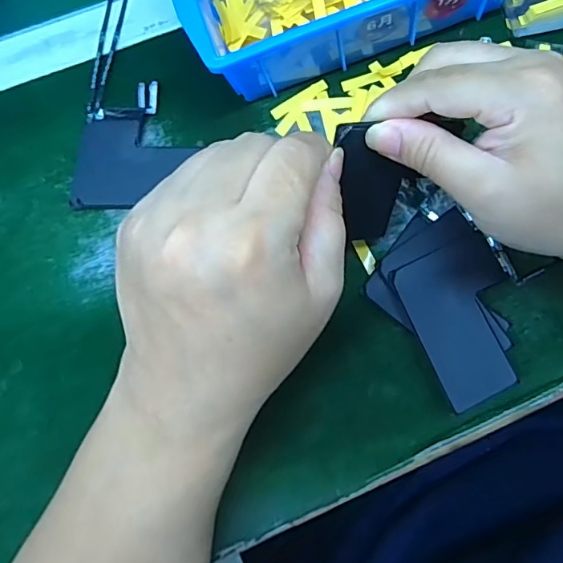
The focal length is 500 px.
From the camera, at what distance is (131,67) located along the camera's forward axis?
0.321 metres

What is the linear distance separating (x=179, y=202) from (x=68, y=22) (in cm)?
25.9

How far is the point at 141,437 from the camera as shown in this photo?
0.657 feet

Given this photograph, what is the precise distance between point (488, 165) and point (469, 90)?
2.9 cm

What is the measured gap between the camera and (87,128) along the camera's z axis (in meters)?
0.319

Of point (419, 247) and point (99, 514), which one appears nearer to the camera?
point (99, 514)

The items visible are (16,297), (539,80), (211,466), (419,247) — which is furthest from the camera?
(16,297)

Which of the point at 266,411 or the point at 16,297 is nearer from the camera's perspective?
the point at 266,411

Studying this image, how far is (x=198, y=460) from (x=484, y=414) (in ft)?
0.488

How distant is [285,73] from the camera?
0.306 meters

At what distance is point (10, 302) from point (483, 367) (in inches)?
10.34

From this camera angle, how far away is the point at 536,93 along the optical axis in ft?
0.501

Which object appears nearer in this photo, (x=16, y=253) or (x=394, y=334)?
(x=394, y=334)

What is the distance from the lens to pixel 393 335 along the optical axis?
11.04 inches

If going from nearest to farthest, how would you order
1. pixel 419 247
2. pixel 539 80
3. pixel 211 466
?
pixel 539 80 → pixel 211 466 → pixel 419 247

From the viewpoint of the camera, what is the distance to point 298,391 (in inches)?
11.33

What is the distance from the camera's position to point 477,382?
0.838 feet

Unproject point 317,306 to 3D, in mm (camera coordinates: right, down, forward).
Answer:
(14, 8, 181)

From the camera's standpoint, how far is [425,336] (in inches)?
10.31

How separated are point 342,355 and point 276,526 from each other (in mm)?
84

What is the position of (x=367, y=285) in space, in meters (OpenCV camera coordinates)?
(0.049, 0.002, 0.279)

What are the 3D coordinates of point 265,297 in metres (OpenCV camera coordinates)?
(-0.004, 0.004, 0.163)

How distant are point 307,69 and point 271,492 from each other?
23.9 centimetres
